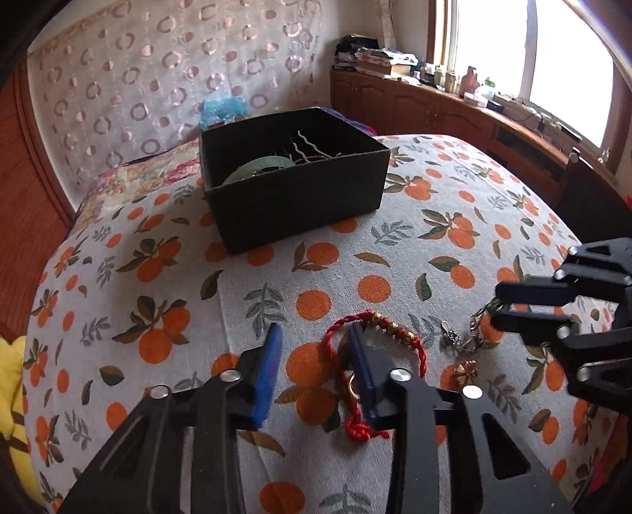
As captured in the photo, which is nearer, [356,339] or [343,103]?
[356,339]

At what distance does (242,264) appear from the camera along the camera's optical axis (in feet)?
0.530

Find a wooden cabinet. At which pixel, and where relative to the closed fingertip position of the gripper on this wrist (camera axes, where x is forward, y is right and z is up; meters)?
(454, 111), offset (0.832, 0.763, 0.900)

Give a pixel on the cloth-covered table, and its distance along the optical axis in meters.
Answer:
[474, 206], 0.208 meters

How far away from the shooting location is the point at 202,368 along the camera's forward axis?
4.58 inches

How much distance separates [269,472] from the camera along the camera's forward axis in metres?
0.084

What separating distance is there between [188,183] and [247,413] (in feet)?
0.828

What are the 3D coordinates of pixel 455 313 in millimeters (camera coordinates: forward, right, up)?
(136, 90, -28)

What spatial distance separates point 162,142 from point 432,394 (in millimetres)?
2124

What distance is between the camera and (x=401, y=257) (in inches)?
6.48

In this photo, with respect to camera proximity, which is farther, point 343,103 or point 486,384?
point 343,103

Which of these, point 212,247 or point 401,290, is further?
point 212,247

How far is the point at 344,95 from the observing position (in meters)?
1.681

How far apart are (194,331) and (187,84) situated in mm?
2000

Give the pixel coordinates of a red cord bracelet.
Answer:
[379, 328]

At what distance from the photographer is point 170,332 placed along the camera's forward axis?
12.9cm

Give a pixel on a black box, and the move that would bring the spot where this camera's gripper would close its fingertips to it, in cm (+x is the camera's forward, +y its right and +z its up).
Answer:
(292, 190), offset (1.5, -1.4, 8.4)

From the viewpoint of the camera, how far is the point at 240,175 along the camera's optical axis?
0.195m

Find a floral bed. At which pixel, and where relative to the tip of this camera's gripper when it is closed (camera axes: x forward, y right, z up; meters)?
(150, 174), offset (0.752, -0.773, 0.477)

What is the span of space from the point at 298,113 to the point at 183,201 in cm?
14.9

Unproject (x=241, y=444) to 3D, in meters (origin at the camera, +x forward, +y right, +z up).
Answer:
(0.093, -0.036, -0.086)

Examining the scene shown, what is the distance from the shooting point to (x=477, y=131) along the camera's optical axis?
910 mm
